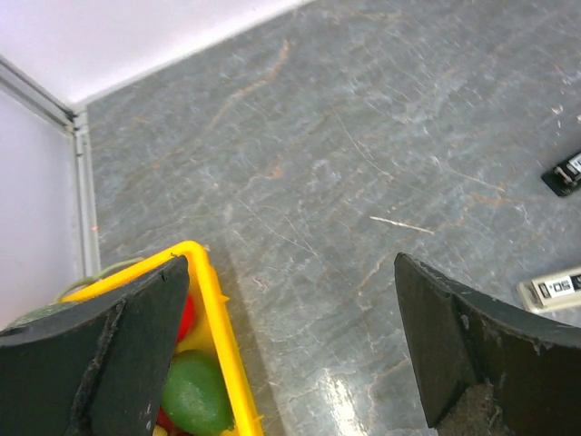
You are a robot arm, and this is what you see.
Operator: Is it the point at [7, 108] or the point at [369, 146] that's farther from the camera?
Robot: point at [7, 108]
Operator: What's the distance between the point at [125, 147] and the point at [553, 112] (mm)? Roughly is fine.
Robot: 562
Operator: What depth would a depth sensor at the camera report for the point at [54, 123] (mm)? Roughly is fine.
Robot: 591
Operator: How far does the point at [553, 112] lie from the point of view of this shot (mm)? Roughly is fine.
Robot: 400
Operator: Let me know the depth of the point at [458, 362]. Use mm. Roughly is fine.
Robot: 91
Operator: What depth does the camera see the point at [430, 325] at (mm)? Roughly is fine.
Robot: 110
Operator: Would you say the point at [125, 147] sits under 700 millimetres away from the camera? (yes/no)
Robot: yes
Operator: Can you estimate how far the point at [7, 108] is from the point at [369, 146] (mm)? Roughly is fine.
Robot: 522
